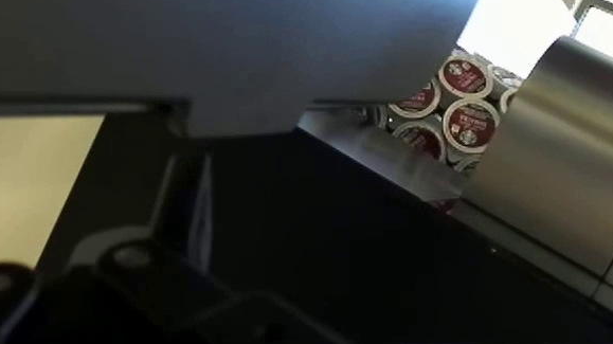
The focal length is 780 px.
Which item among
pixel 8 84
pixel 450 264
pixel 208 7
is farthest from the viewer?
pixel 450 264

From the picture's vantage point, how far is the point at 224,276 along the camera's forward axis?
45.1cm

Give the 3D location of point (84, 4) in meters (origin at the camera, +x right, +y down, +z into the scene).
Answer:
(-0.031, -0.023, 0.106)

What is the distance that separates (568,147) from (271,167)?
0.176 metres

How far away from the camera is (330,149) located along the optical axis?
16.59 inches

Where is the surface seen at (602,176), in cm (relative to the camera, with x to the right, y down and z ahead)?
(16.8, 0.2, 45.3)

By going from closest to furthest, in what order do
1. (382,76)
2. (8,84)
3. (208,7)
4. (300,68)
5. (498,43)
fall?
(8,84) → (208,7) → (300,68) → (382,76) → (498,43)

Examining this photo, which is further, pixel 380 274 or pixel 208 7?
pixel 380 274

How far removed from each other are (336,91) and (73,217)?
343mm

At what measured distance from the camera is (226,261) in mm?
450

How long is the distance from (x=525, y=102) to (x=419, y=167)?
3.13 inches

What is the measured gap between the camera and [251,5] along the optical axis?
5.52 inches

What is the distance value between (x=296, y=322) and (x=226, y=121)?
69mm

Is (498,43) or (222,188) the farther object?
(498,43)

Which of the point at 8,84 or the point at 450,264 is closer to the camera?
the point at 8,84

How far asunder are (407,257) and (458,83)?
0.324 m

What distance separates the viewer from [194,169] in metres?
0.146

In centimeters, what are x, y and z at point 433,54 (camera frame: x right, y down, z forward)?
(3.9, -3.7, 24.2)

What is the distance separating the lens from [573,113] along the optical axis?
471 mm

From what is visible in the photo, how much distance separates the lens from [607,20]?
3.392 meters

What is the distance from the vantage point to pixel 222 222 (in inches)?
17.71

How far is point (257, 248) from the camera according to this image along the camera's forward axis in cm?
44.2
